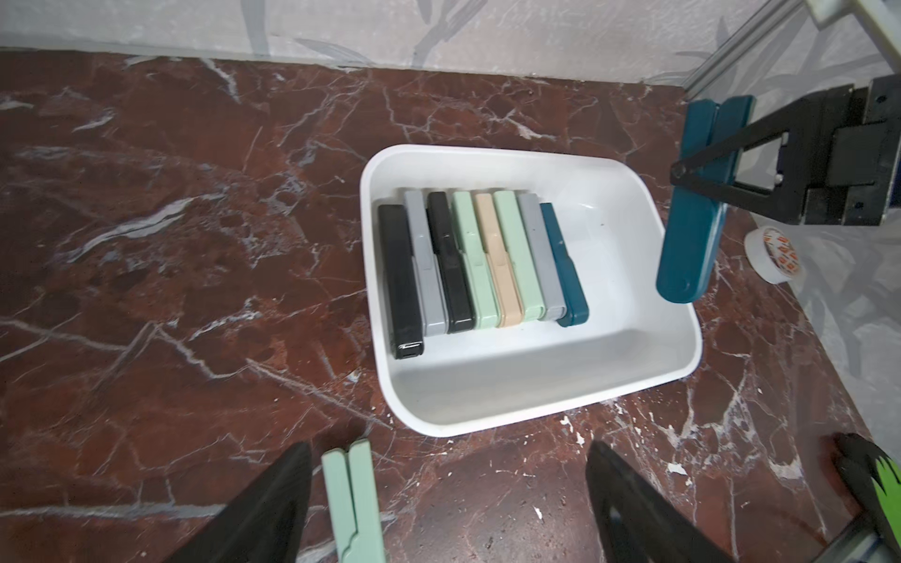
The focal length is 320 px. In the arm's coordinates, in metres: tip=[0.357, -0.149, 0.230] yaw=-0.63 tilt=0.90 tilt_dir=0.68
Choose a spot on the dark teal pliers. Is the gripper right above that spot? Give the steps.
Dark teal pliers: at (692, 214)
Where the gripper would land: (376, 432)
Gap right in the picture ≈ 0.206 m
Gap up in the picture ≈ 0.144 m
Picture right, in the arm's axes = (cos(yaw), sin(yaw)) = (cos(-0.63), sin(-0.63)) = (0.808, -0.589)
Picture up, in the arm's axes = (-sin(yaw), cos(yaw)) = (0.589, 0.808)
Move = gap right × picture right + gap up × picture up = 0.206 × (0.808, -0.589) + 0.144 × (0.589, 0.808) = (0.251, -0.005) m
New position = tip + move = (0.357, -0.149) + (0.251, -0.005) = (0.608, -0.154) m
Length of the move = √(0.251² + (-0.005)²) = 0.251 m
Lined up (within 0.02 m)? 0.251 ≥ 0.02, so no
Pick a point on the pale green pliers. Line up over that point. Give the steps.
Pale green pliers: at (367, 507)
Where the gripper would land: (376, 432)
Gap right in the picture ≈ -0.005 m
Gap up in the picture ≈ -0.049 m
Picture right, in the arm's axes = (cos(yaw), sin(yaw)) = (cos(-0.63), sin(-0.63)) = (0.808, -0.589)
Picture up, in the arm's axes = (-sin(yaw), cos(yaw)) = (0.589, 0.808)
Move = gap right × picture right + gap up × picture up = -0.005 × (0.808, -0.589) + (-0.049) × (0.589, 0.808) = (-0.033, -0.037) m
New position = tip + move = (0.357, -0.149) + (-0.033, -0.037) = (0.324, -0.186) m
Length of the move = √((-0.033)² + (-0.037)²) = 0.050 m
Lined up already (within 0.02 m)? 0.050 ≥ 0.02, so no
